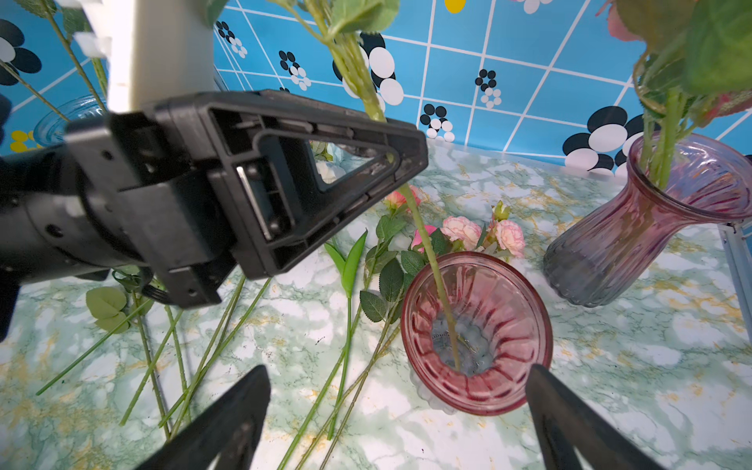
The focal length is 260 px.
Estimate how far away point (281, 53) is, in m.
0.600
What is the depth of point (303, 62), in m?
0.597
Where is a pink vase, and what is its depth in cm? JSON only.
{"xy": [604, 252], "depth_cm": 31.0}
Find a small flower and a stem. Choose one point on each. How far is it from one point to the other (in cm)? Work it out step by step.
Small flower: at (458, 229), depth ≈ 40.0 cm
Stem: at (137, 312), depth ≈ 39.8 cm
Difference in the image plane ≈ 50.3 cm
Depth difference = 40.0 - 39.8 = 0.2 cm
Straight-line distance = √(difference in the image plane² + depth difference²) = √(50.3² + 0.2²) = 50.3 cm
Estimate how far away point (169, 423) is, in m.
0.336
